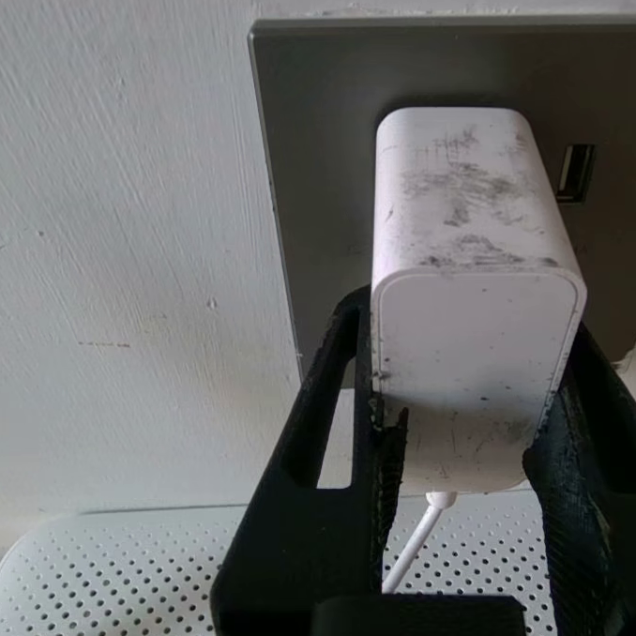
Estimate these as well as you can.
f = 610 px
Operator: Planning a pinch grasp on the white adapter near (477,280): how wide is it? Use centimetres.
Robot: 2.9
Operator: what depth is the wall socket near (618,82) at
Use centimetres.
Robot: 10.9
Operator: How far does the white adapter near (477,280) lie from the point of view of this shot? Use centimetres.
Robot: 8.2
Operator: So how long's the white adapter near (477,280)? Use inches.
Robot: 2.8
